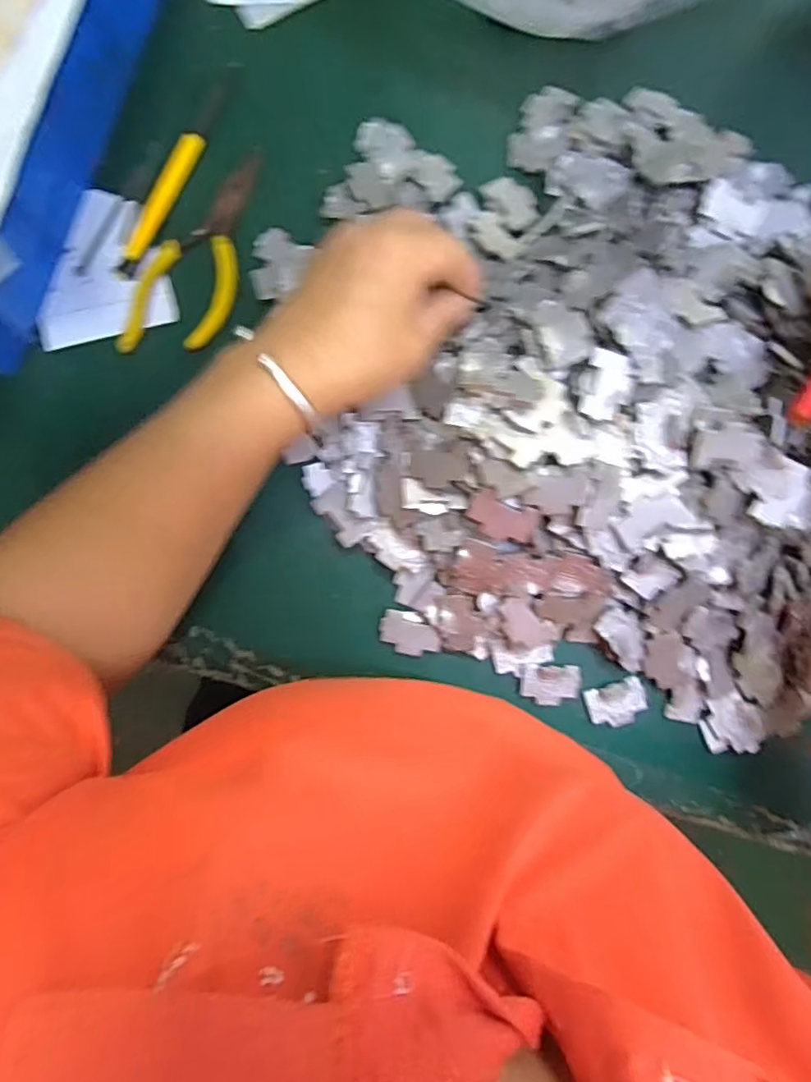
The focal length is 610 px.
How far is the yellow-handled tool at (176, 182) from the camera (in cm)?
35.5
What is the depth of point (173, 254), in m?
0.354
